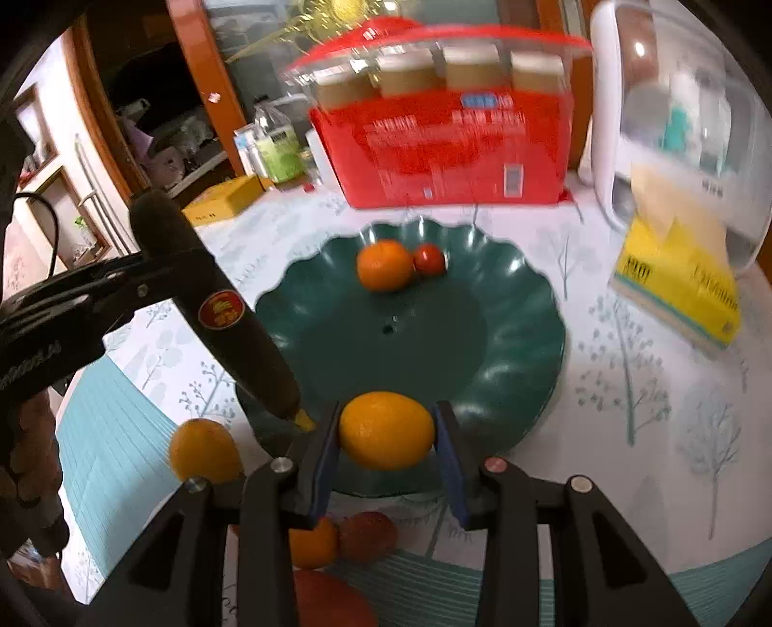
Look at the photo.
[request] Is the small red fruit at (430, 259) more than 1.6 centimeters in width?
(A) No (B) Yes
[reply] (B) Yes
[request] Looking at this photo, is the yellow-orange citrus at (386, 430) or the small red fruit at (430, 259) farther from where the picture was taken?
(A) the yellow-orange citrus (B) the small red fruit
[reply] (B) the small red fruit
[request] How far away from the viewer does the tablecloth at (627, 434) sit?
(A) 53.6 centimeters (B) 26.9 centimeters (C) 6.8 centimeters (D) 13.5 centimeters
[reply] (D) 13.5 centimeters
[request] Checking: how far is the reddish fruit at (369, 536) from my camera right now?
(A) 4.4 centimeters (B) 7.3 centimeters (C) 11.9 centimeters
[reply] (C) 11.9 centimeters
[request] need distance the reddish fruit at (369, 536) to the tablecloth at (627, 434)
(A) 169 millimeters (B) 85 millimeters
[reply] (A) 169 millimeters
